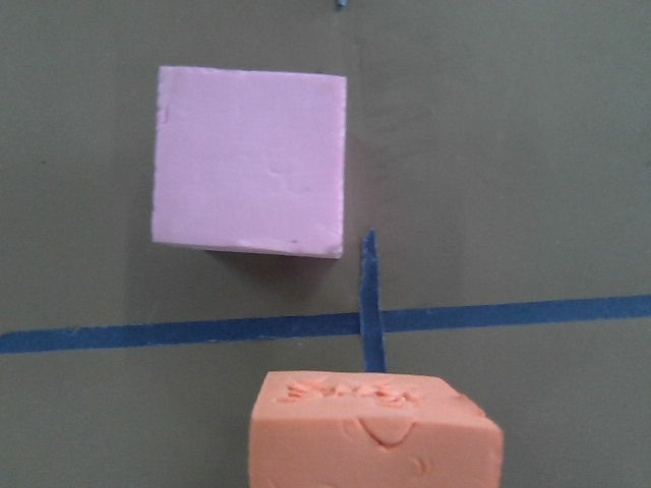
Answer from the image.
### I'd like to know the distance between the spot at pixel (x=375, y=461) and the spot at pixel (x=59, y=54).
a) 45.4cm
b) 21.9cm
b

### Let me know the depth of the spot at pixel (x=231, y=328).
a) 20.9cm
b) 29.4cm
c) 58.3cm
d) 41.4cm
a

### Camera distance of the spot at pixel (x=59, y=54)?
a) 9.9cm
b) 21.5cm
b

